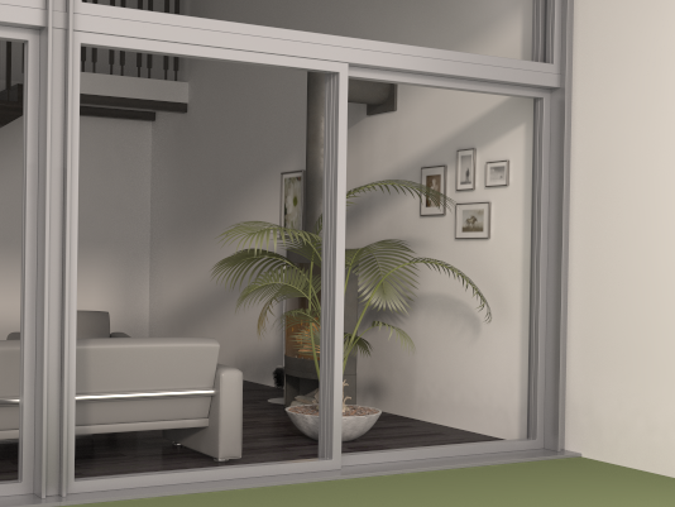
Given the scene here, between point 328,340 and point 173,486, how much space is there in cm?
118

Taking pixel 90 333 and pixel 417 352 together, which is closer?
pixel 417 352

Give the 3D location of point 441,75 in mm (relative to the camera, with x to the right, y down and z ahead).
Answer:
(592, -1016, 6445)

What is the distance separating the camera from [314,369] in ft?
26.6

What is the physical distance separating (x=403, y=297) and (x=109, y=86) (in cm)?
457

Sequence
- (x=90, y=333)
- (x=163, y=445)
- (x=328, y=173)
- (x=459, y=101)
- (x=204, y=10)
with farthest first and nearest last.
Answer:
(x=204, y=10) > (x=90, y=333) > (x=459, y=101) > (x=163, y=445) > (x=328, y=173)

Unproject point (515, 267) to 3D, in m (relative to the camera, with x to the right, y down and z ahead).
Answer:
(1.15, 0.09, 7.32)

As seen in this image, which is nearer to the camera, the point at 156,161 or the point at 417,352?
the point at 417,352

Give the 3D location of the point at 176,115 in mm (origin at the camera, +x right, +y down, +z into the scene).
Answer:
(-1742, -1487, 12057)

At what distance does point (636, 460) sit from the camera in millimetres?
6411

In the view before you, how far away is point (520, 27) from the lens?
7334mm

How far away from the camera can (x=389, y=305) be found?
26.6 ft

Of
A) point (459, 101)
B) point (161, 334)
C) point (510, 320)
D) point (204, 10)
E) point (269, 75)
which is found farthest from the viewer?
point (161, 334)

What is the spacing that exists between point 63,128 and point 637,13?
3330 millimetres

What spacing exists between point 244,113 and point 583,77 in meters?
4.51

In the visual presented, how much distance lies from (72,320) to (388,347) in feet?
12.1

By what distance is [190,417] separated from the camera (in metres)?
6.25

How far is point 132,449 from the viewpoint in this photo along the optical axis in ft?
21.8

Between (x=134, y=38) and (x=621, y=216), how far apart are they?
2.97 m

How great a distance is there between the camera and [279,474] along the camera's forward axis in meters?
5.86

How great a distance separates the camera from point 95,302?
12.3 m

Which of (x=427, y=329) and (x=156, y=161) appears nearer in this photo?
(x=427, y=329)

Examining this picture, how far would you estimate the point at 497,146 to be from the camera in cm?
750
